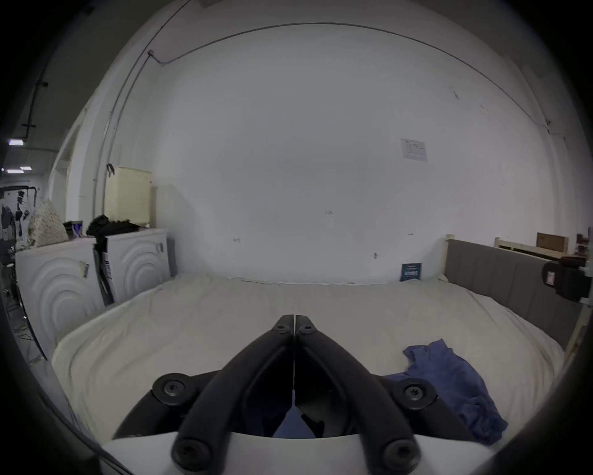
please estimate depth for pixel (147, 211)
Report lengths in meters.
It's 1.137 meters away.
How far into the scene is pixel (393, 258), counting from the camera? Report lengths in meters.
Approximately 1.129 meters.
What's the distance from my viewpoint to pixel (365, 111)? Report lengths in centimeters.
The depth is 102.5 centimeters.
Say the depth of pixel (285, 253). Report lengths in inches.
Estimated at 47.0 inches.
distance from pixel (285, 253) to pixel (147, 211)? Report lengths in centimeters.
~124.3 centimeters
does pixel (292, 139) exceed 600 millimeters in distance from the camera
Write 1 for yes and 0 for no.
1
